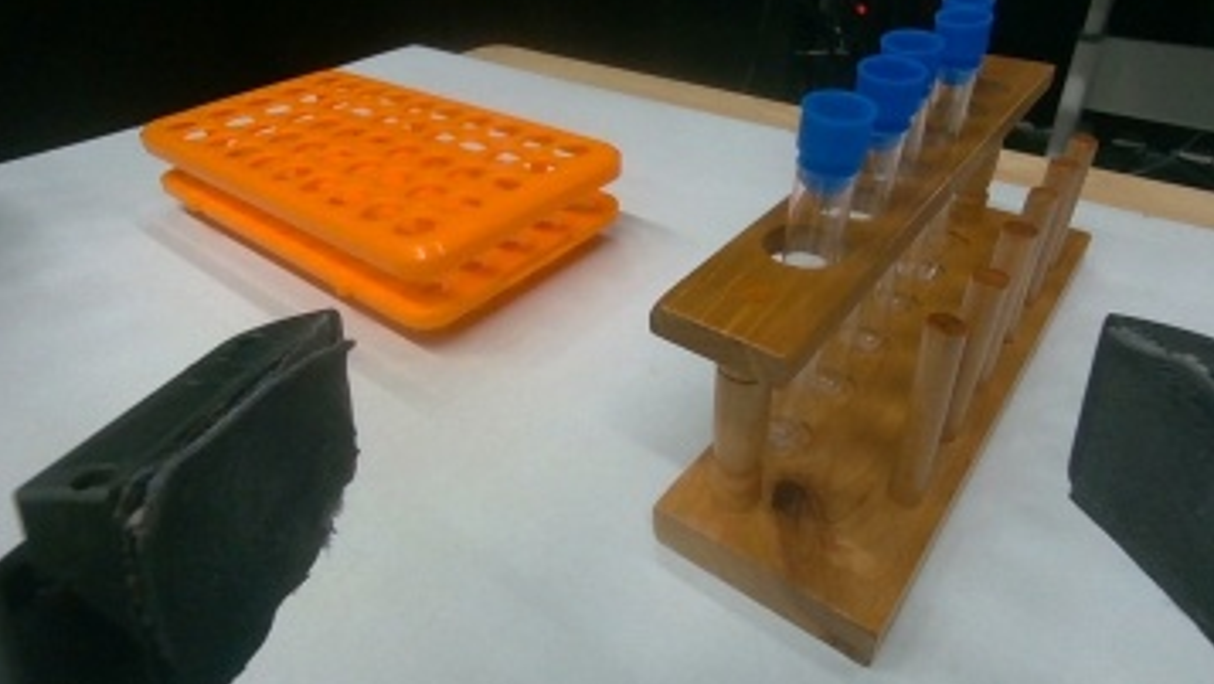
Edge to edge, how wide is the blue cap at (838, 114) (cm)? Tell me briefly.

My estimate is 1.4 centimeters.

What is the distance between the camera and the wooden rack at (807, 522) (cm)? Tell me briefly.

20.3 centimeters from the camera.

